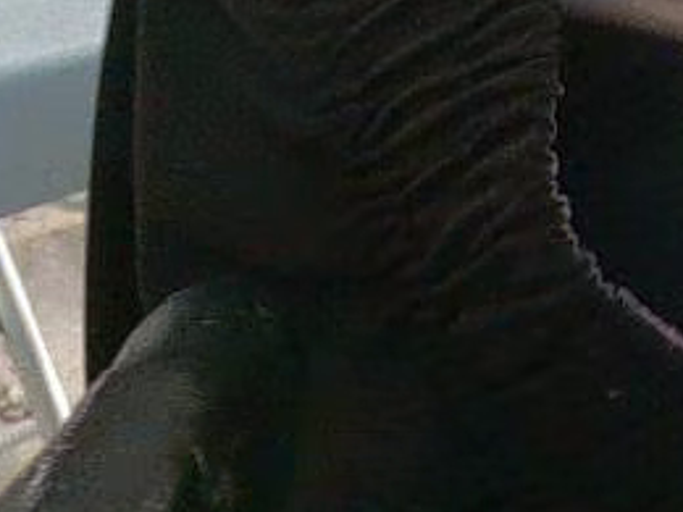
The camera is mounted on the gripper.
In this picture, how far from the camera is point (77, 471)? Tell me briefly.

About 6.7cm.

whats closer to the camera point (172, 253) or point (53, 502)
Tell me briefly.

Point (53, 502) is in front.

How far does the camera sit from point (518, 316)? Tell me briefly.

Point (518, 316) sits about 9.1cm away.

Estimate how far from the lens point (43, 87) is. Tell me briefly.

Maybe 30.2cm.

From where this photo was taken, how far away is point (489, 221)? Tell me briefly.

I'd estimate 9.1cm.

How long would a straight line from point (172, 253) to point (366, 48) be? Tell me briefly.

Somewhere around 3.1cm.

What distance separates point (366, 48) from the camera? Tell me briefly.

It's roughly 9.6cm from the lens.

